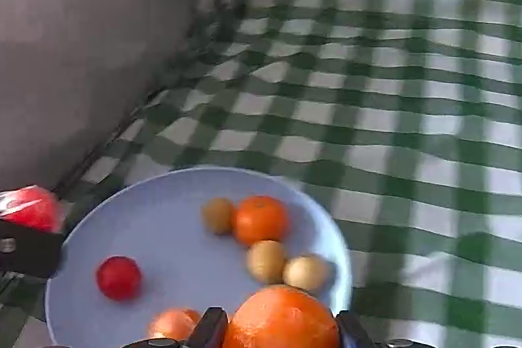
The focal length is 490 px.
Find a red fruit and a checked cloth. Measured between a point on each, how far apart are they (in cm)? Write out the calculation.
Red fruit: at (118, 277), depth ≈ 30.2 cm
Checked cloth: at (513, 18), depth ≈ 52.9 cm
Gap across the image ≈ 48.5 cm
Depth gap = 52.9 - 30.2 = 22.7 cm
Straight-line distance = √(gap across the image² + depth gap²) = √(48.5² + 22.7²) = 53.5 cm
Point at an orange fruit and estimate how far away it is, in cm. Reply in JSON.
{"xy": [281, 339], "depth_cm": 11.7}
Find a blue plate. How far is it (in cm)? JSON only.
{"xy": [151, 221], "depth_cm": 35.2}
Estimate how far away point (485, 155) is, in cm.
40.0
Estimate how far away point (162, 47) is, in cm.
48.8
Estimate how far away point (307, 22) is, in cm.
58.6
